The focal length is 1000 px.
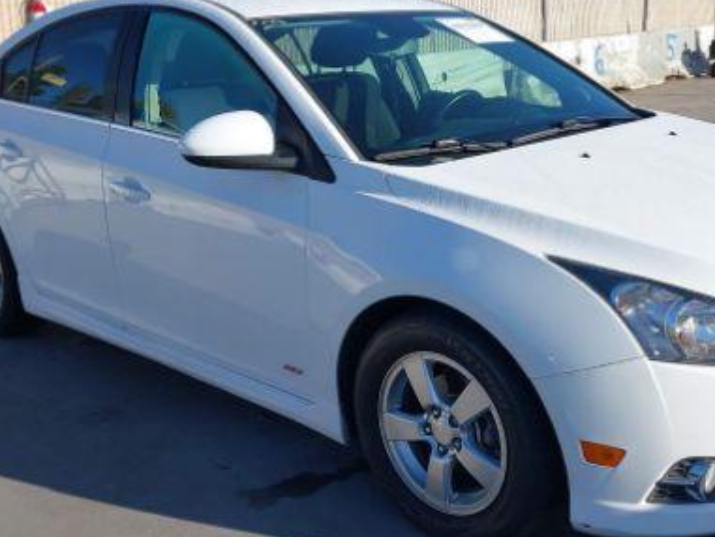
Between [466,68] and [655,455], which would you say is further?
[466,68]

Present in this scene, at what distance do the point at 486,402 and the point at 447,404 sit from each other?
187mm

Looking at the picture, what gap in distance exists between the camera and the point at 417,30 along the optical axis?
4085 millimetres

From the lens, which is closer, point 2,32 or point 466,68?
point 466,68

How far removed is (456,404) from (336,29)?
1661mm

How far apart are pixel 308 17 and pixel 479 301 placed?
1.63 meters

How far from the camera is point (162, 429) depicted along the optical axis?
4.18 m

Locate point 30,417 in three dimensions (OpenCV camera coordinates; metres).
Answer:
(-1.37, 0.63, 4.37)

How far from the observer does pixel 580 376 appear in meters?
2.61

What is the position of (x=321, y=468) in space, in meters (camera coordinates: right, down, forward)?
(-0.13, 0.74, 3.75)

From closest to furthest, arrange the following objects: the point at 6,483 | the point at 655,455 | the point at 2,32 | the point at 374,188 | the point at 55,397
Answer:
the point at 655,455
the point at 374,188
the point at 6,483
the point at 55,397
the point at 2,32

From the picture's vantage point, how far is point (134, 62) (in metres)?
4.14

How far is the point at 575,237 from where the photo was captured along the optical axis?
2.72 m

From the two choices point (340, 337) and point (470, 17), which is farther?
point (470, 17)

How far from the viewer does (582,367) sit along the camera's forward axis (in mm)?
2606

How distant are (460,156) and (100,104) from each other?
1.71 m

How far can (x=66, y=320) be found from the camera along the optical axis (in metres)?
4.61

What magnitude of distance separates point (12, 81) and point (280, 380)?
92.0 inches

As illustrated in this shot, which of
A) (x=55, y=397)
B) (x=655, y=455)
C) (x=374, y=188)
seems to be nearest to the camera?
(x=655, y=455)

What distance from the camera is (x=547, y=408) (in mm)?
2704

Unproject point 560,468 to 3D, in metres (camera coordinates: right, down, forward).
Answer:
(0.58, 0.57, 2.82)

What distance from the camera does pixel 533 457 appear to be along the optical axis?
110 inches

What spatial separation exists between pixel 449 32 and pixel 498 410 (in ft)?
6.44
